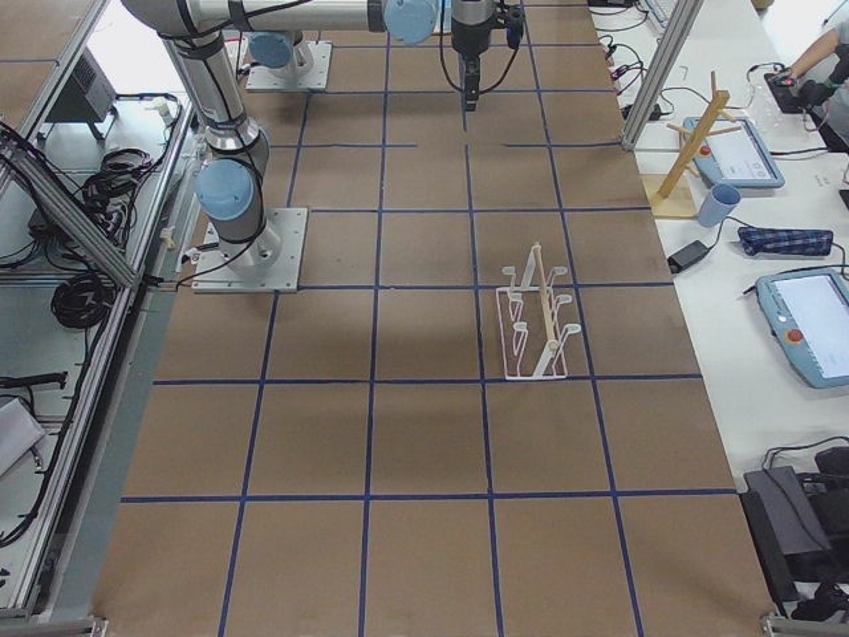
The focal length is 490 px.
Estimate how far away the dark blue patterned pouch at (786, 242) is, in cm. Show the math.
Actual size ≈ 22.9 cm
Opposite edges: (741, 241), (830, 243)
Size in the image = √((830 - 741)² + (243 - 241)²) = 89 px
Distance from the camera = focal length · actual size / size in the image = 490 · 22.9 / 89 = 126.1 cm
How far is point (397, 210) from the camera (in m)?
1.306
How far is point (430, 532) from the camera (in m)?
0.913
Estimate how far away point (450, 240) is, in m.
1.252
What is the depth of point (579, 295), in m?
1.168
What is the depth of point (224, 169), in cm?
104.1
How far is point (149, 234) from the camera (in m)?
2.114
